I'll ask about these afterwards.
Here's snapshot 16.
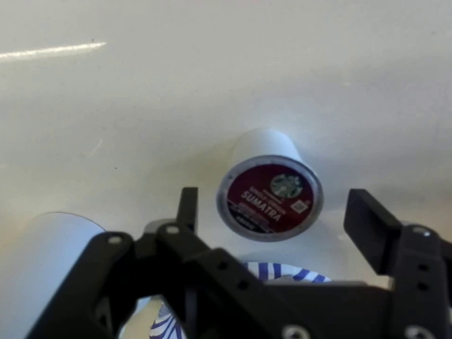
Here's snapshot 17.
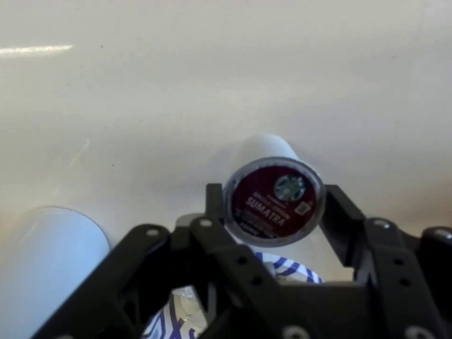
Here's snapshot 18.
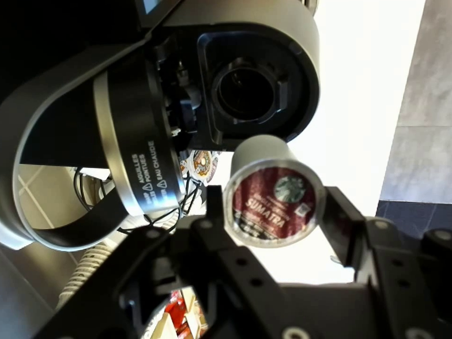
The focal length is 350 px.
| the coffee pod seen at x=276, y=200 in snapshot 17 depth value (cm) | 16 |
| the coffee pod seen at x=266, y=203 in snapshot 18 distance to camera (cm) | 17 |
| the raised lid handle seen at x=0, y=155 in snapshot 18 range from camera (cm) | 18 |
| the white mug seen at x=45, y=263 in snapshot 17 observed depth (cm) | 19 |
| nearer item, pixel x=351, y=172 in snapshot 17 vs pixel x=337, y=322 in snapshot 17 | pixel x=337, y=322 in snapshot 17 |
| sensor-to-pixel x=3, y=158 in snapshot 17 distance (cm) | 22 |
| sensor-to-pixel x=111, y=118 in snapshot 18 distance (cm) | 20 |
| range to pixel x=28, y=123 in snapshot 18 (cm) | 18 |
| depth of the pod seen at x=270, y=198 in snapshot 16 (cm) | 16 |
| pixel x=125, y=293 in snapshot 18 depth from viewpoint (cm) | 9 |
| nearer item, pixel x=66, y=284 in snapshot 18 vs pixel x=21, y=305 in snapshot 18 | pixel x=21, y=305 in snapshot 18 |
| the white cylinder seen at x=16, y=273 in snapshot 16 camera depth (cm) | 18 |
